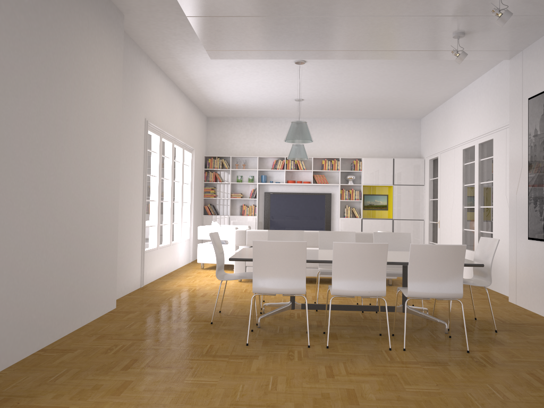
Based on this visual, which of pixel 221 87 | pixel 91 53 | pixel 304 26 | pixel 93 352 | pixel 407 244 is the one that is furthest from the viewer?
pixel 221 87

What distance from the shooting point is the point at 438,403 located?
2957 millimetres

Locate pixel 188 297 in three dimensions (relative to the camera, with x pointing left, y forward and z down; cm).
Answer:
(111, 631, 138)

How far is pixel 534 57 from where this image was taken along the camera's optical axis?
5840 millimetres

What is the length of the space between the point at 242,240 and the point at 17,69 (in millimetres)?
4686

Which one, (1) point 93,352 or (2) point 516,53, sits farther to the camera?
(2) point 516,53

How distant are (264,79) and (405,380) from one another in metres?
6.16

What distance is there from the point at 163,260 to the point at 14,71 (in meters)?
5.12

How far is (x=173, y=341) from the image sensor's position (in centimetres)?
420

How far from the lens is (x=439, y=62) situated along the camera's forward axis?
7268mm

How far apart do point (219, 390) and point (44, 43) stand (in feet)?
10.1

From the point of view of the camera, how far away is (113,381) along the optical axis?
3.23m

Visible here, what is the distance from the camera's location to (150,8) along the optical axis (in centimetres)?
546

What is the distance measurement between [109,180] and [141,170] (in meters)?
1.67

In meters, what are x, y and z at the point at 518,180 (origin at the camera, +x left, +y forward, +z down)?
(-3.24, 6.21, -0.17)

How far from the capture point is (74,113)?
14.6 ft

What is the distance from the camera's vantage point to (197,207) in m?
10.9

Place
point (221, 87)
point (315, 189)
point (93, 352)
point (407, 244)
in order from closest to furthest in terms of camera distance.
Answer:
1. point (93, 352)
2. point (407, 244)
3. point (221, 87)
4. point (315, 189)

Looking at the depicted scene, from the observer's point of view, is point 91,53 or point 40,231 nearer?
point 40,231

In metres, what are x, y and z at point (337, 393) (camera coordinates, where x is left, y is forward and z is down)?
(-0.43, 3.08, 1.31)

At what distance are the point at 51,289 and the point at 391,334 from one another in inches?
125

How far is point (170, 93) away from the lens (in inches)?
333

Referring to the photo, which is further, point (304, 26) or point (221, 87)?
point (221, 87)
